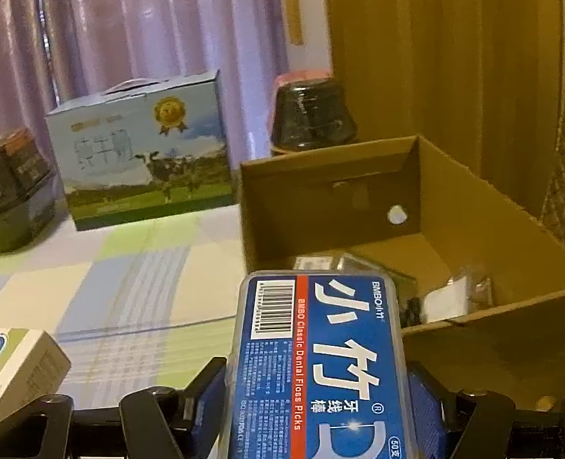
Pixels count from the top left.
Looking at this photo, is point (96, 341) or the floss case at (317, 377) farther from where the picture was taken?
point (96, 341)

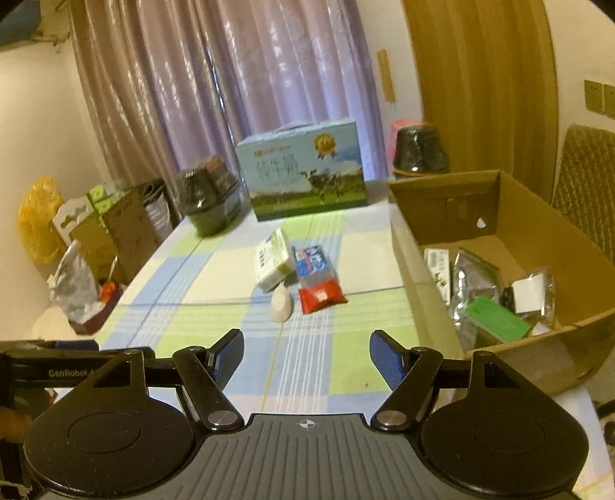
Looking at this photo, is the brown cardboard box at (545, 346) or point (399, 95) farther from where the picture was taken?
point (399, 95)

